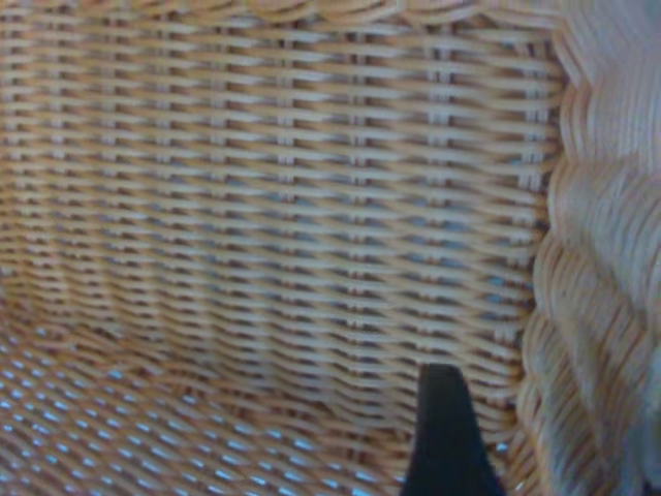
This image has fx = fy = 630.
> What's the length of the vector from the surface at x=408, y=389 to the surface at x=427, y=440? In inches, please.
4.6
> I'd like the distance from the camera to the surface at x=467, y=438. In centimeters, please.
9.6
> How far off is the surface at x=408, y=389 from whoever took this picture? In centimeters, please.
21.1
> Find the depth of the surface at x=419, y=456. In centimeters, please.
9.2
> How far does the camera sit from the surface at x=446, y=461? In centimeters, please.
9.0
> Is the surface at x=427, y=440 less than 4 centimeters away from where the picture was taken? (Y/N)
N
